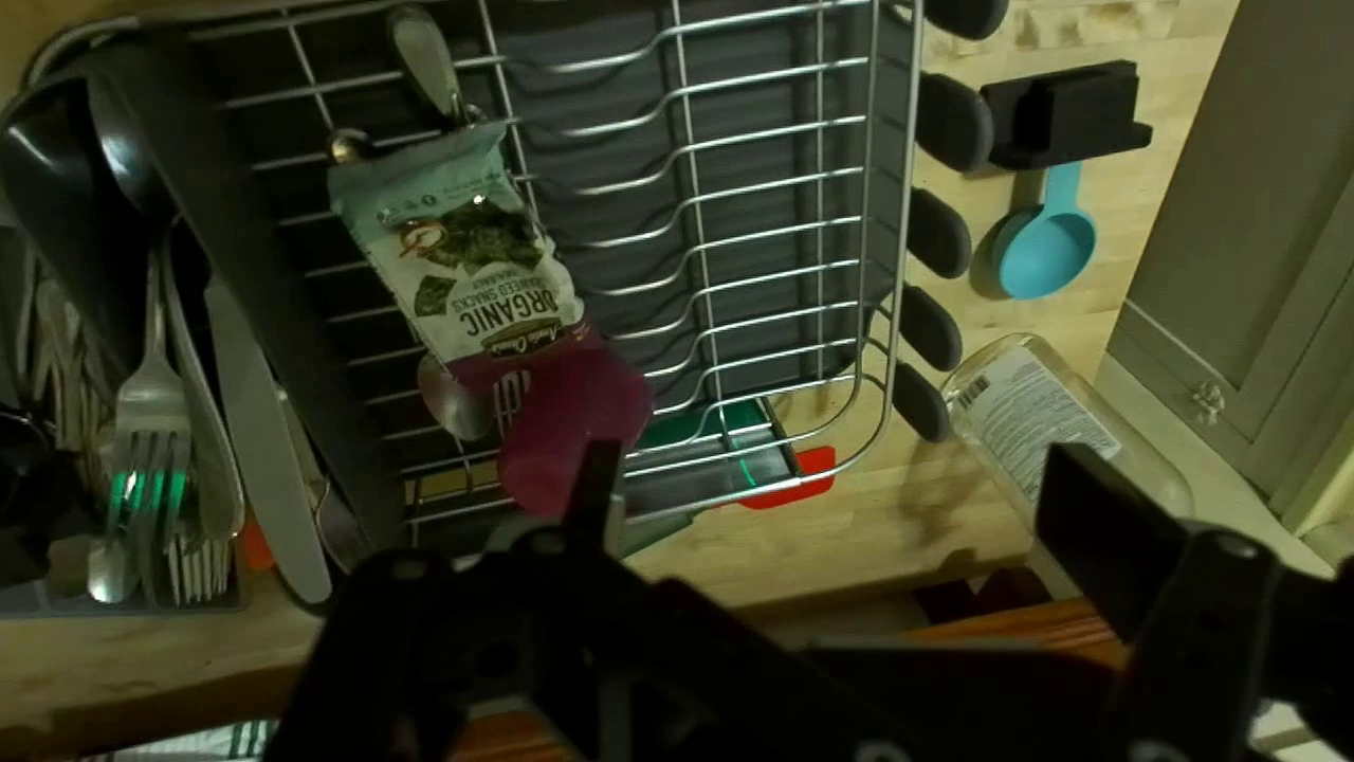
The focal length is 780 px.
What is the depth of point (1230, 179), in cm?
97.3
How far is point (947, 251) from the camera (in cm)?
39.8
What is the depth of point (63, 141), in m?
0.294
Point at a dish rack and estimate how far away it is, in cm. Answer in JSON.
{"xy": [712, 114], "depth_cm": 43.3}
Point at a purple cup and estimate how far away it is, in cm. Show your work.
Pixel: (589, 395)
Edge pixels: (502, 484), (628, 365)
Size in pixels = √((628 − 502)² + (484 − 365)²) = 173 px
Physical size ≈ 9.8 cm
Depth = focal length × physical size ÷ size in pixels = 780 × 9.8 ÷ 173 = 44.2 cm
